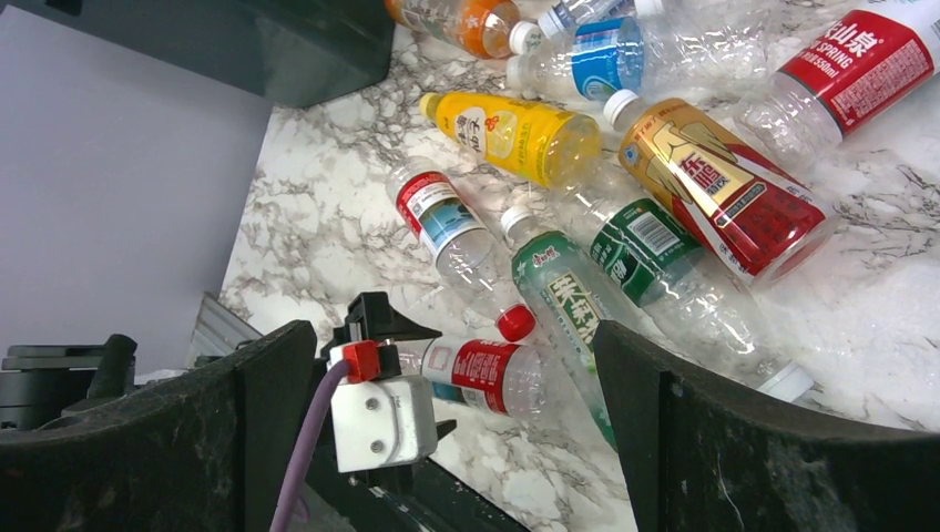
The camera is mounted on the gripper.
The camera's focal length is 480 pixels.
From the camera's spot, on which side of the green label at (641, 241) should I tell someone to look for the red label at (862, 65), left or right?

right

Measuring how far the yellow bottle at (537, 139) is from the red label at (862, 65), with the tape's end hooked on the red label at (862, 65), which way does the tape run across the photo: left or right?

left

